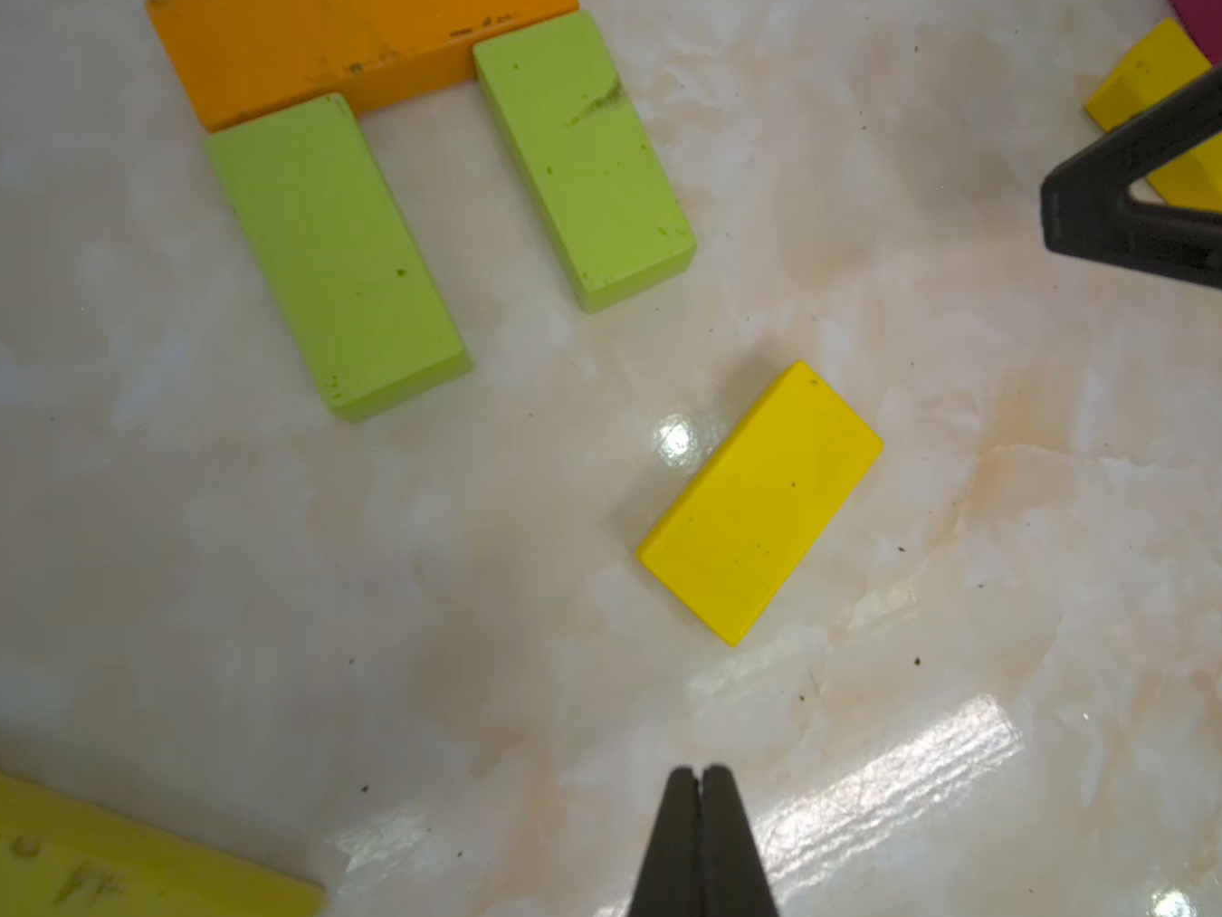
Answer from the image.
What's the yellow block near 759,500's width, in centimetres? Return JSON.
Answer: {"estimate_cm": 3.1}
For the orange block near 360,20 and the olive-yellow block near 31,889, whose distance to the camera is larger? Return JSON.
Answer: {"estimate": "orange block"}
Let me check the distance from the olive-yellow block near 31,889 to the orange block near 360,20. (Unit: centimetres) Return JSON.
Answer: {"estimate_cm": 17.2}
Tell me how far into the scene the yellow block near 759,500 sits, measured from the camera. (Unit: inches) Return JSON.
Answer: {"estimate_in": 5.6}
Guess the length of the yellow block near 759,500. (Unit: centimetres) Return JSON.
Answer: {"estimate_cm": 5.9}
